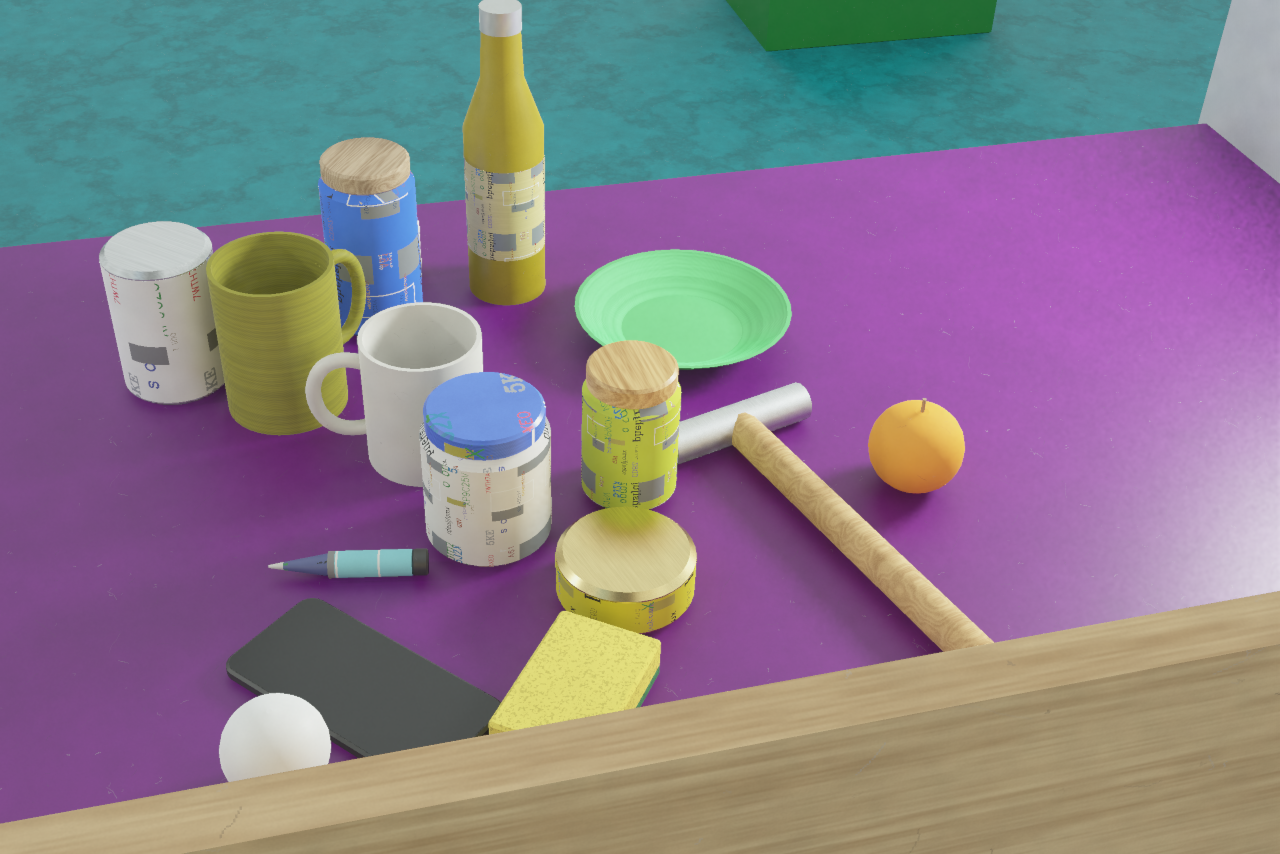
From the viewpoint of this photo, the marker at <362, 563> is 939mm away.
Relative to the camera, the jar at <486, 469> sits at a depth of 907mm.
Between the sponge at <579, 675> and the point at <335, 308>, the one that comes first in depth is the sponge at <579, 675>.
